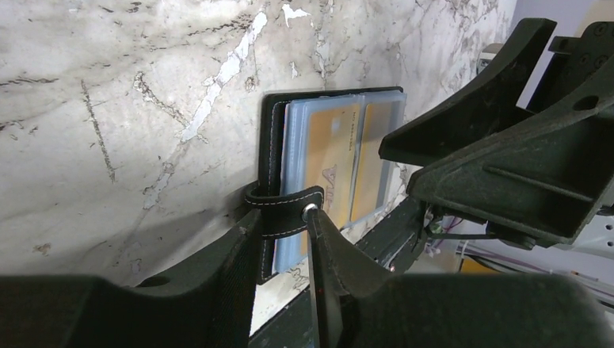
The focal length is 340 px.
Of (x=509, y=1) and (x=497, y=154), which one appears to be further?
(x=509, y=1)

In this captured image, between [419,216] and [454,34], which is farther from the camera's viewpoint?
[419,216]

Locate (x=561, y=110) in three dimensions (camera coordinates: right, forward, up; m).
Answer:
(0.111, 0.151, 0.028)

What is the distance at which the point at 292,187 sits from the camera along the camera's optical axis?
17.8 cm

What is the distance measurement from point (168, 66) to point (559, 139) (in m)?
0.170

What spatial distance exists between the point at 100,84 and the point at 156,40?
23 mm

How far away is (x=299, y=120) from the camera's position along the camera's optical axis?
0.546ft

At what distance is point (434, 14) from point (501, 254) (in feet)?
2.012

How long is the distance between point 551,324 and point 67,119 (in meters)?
0.114

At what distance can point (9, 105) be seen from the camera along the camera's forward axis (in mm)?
84

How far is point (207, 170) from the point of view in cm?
14.1

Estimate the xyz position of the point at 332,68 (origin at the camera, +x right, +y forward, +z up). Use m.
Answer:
(0.014, 0.195, 0.060)

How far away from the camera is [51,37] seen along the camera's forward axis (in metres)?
0.087

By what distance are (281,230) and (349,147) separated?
0.252 ft

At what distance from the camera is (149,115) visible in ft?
0.375

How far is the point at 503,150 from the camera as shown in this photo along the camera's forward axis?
0.160 m

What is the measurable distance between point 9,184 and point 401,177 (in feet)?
1.013

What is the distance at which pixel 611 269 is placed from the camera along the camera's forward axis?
636 millimetres

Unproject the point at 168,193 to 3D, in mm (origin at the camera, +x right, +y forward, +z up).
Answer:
(-53, 129, -8)

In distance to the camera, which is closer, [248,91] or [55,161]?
[55,161]

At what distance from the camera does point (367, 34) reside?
0.216 m

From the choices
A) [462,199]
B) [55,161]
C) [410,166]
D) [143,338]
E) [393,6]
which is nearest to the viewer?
[143,338]

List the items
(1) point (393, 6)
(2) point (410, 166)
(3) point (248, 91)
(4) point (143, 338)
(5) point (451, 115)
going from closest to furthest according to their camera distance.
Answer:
(4) point (143, 338), (3) point (248, 91), (5) point (451, 115), (1) point (393, 6), (2) point (410, 166)
